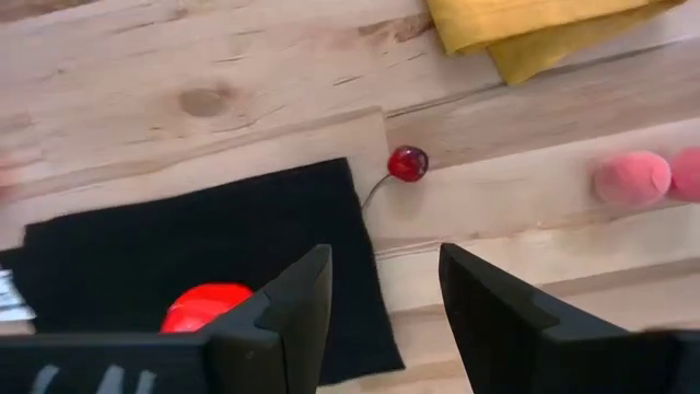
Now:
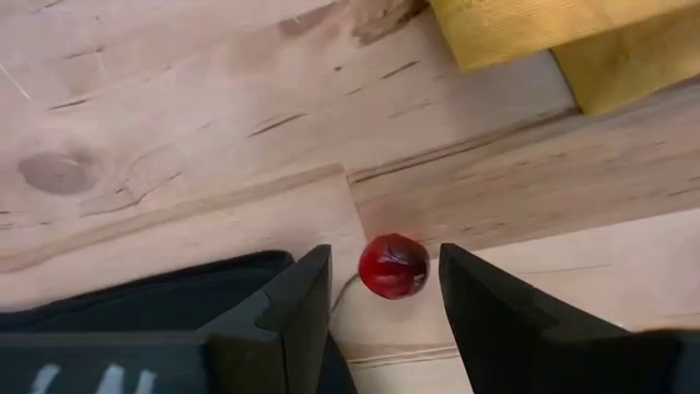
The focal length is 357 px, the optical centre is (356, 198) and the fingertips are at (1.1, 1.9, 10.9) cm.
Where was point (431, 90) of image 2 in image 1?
[431, 68]
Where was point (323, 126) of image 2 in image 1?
[373, 83]
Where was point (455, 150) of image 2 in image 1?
[443, 101]
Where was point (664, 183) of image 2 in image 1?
[549, 127]
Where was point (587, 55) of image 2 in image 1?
[506, 53]
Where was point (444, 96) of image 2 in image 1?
[438, 72]
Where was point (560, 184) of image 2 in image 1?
[497, 125]
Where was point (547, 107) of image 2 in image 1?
[489, 81]
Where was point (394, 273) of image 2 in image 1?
[410, 164]
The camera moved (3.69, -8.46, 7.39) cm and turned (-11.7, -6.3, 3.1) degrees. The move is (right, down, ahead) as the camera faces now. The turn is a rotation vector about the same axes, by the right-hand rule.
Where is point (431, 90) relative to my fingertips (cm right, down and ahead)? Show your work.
Match in image 1: (431, 68)
Lens distortion: small
Without the rotation = (431, 68) rotated by (11.7, 6.3, -3.1) degrees = (473, -34)
Disparity in y = -34 - 90 = -124 px
Pixels from centre = -34 - 198 = -232 px
Depth = (focal length * move down - pixels from centre * move ahead) / disparity = (357 * (-8.46) - (-232) * 7.39) / (-124) = (-3020.22 - (-1714.48)) / (-124) = -1305.74 / (-124) = 10.5 cm
Right of the camera = (x - centre x) * depth / focal length = (431 - 356) * 10.5 / 357 = 2.2 cm
Down from the camera = (y - centre y) * depth / focal length = (90 - 198) * 10.5 / 357 = -3.2 cm
Offset = (right, down, depth) - fingertips = (2.2, -3.2, 10.5) - (1.1, 1.9, 10.9) = (1.1, -5.1, -0.4) cm
If I closed now, would that point be between the fingertips? no
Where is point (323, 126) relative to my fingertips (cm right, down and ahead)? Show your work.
Match in image 1: (373, 83)
Lens distortion: small
Without the rotation = (373, 83) rotated by (11.7, 6.3, -3.1) degrees = (407, -8)
Disparity in y = -8 - 126 = -134 px
Pixels from centre = -8 - 198 = -206 px
Depth = (focal length * move down - pixels from centre * move ahead) / disparity = (357 * (-8.46) - (-206) * 7.39) / (-134) = (-3020.22 - (-1522.34)) / (-134) = -1497.88 / (-134) = 11.2 cm
Right of the camera = (x - centre x) * depth / focal length = (323 - 356) * 11.2 / 357 = -1.0 cm
Down from the camera = (y - centre y) * depth / focal length = (126 - 198) * 11.2 / 357 = -2.3 cm
Offset = (right, down, depth) - fingertips = (-1.0, -2.3, 11.2) - (1.1, 1.9, 10.9) = (-2.1, -4.2, 0.3) cm
If I closed now, would that point be between the fingertips? no
